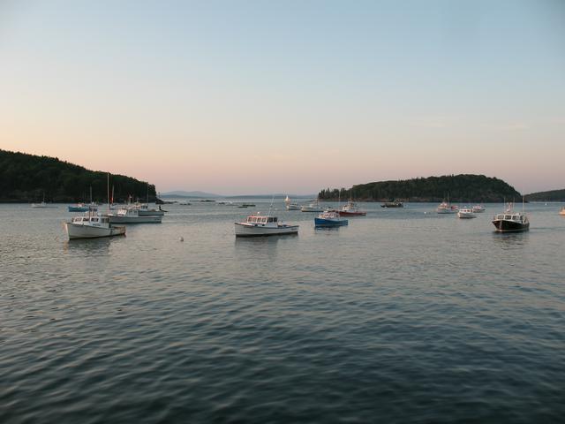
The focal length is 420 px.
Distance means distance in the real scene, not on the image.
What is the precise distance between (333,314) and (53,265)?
30816 millimetres

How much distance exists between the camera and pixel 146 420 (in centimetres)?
1164

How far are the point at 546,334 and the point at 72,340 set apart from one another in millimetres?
21945

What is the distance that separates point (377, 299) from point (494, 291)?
957 cm

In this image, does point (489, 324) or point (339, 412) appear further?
point (489, 324)

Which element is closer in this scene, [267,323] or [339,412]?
[339,412]

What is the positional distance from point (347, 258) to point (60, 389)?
3687 cm

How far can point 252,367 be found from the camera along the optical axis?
15.4m

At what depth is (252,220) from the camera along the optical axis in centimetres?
7162

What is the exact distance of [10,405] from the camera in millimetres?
12445

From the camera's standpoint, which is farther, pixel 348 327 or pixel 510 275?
pixel 510 275

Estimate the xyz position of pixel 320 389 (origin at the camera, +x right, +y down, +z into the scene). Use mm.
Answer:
(1254, 5780, 13656)

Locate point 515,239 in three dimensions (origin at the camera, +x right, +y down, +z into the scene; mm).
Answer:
(38412, 4592, 69062)

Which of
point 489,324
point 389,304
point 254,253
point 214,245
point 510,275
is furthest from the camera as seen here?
point 214,245

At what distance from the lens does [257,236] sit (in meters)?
70.2

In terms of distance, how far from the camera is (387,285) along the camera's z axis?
1248 inches

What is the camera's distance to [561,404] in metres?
12.8

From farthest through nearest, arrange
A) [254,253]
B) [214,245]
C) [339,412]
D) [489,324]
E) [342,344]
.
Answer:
[214,245] > [254,253] > [489,324] > [342,344] > [339,412]

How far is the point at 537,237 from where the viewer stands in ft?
243

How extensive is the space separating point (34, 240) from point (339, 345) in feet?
203

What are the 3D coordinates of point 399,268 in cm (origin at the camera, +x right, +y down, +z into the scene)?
(1125, 548, 4022)

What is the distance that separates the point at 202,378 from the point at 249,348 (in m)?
3.42

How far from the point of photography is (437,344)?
59.7ft
